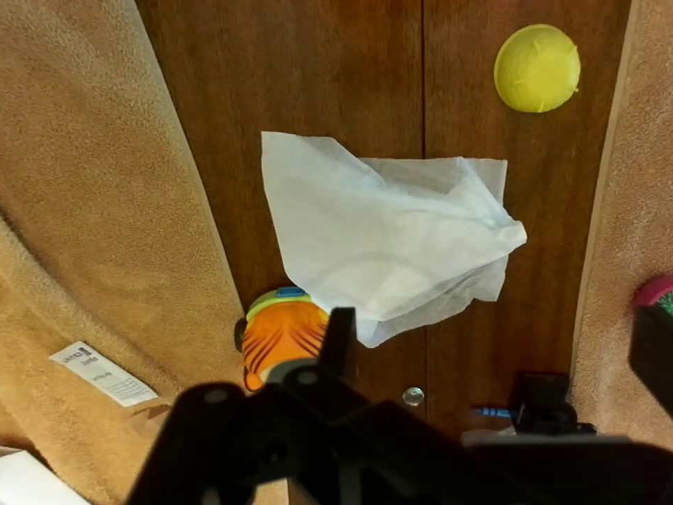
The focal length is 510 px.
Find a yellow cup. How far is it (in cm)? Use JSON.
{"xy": [539, 69], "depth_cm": 34.1}
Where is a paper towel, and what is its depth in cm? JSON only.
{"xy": [390, 238], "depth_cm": 41.4}
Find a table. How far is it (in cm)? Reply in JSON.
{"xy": [355, 84], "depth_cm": 37.2}
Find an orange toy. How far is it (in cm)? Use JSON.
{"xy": [285, 330], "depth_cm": 40.1}
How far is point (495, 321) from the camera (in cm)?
46.9
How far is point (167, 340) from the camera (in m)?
0.448
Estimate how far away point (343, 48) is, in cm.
36.1
